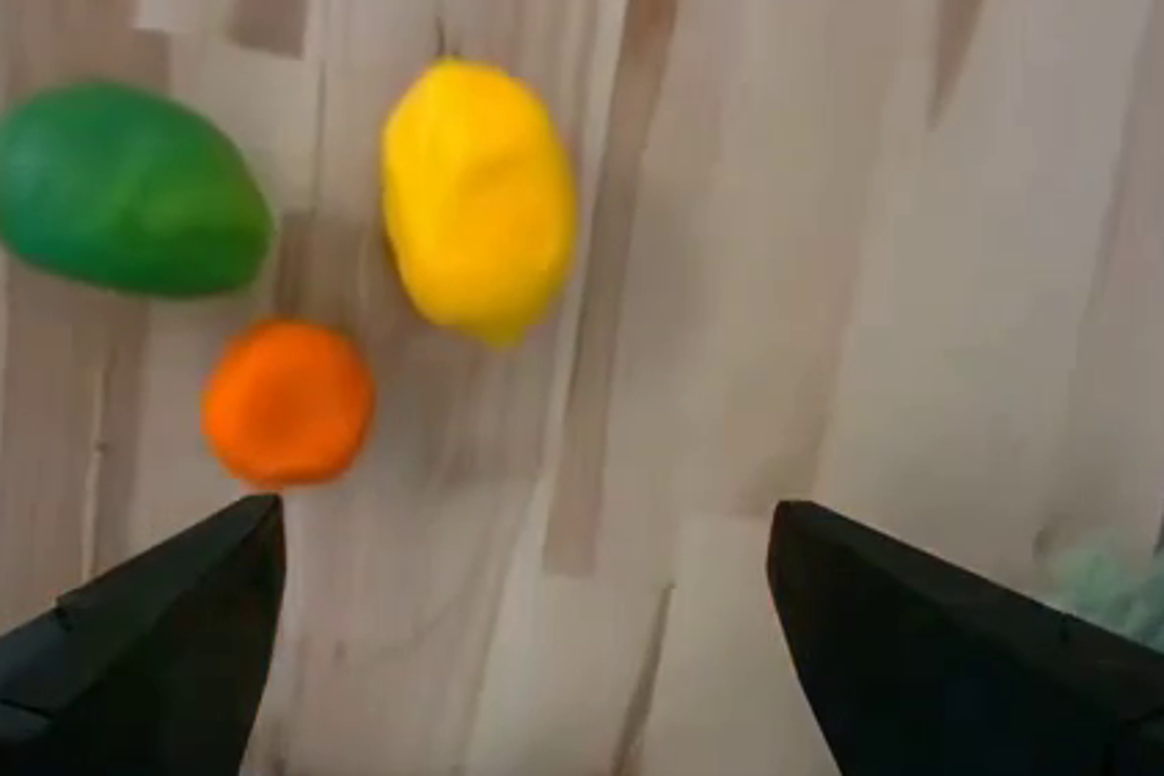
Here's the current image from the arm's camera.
Prompt: To grasp the lemon at pixel (480, 185), what opening width is needed?
Response: About 4.6 centimeters.

Prompt: Looking at this picture, how long is the lemon at pixel (480, 185)?
Response: About 6.6 centimeters.

